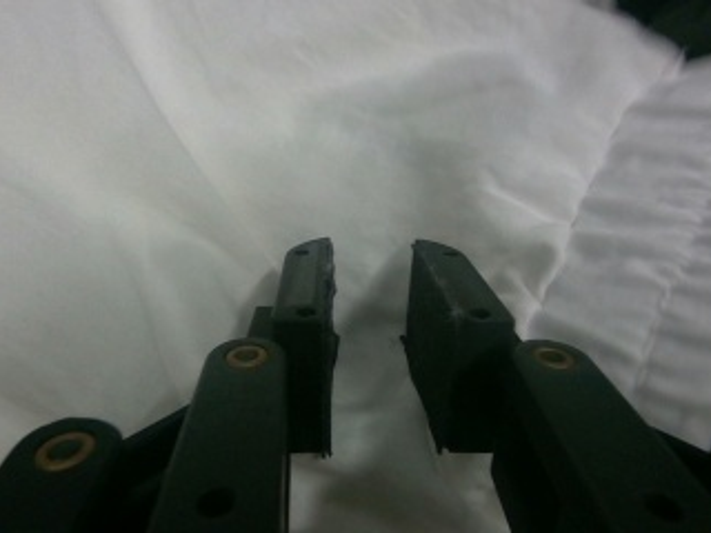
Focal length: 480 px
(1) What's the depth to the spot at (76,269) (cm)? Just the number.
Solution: 12.5
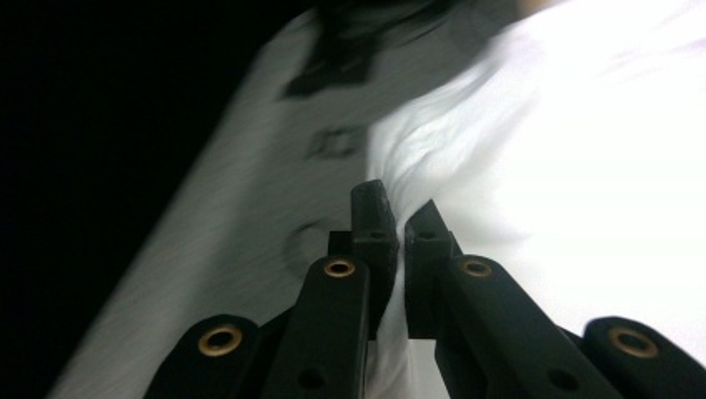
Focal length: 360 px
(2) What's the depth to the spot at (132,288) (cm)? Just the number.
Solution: 83.2
